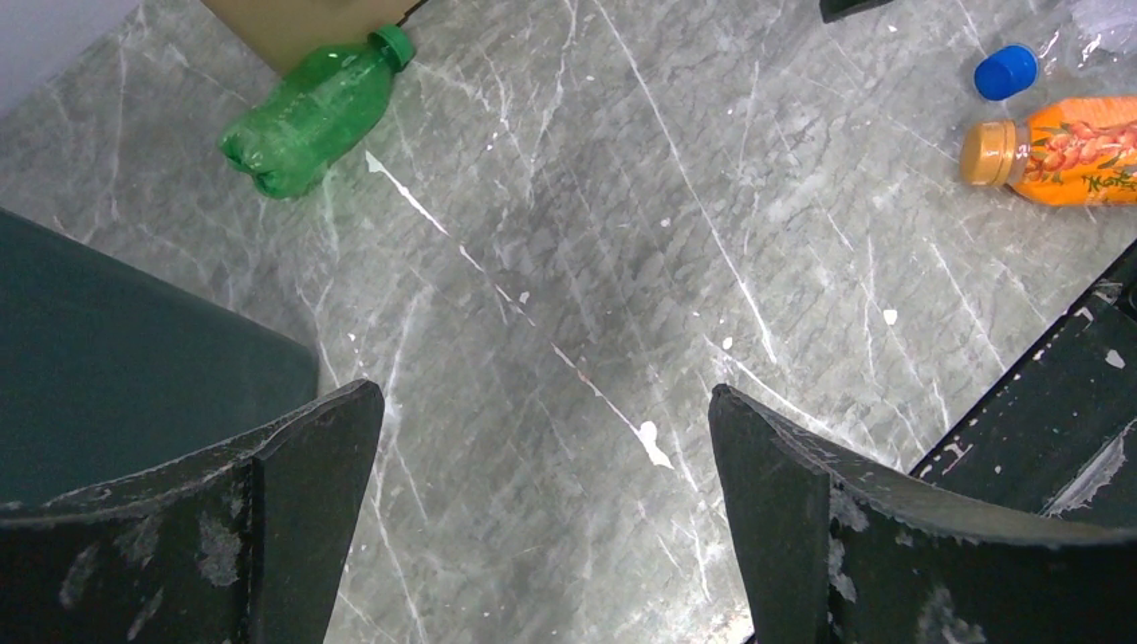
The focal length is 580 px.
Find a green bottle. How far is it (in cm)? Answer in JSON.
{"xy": [282, 144], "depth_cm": 39.7}
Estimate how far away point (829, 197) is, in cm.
39.8
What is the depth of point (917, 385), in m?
0.365
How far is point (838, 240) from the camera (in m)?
0.391
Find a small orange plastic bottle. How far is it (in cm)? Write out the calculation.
Position in the image: (1063, 154)
Opposite edges: (1048, 108), (1048, 203)
Size in pixels = 203 - 108 = 95 px
Actual size ≈ 5.7 cm
Depth = focal length · actual size / size in pixels = 580 · 5.7 / 95 = 34.8 cm
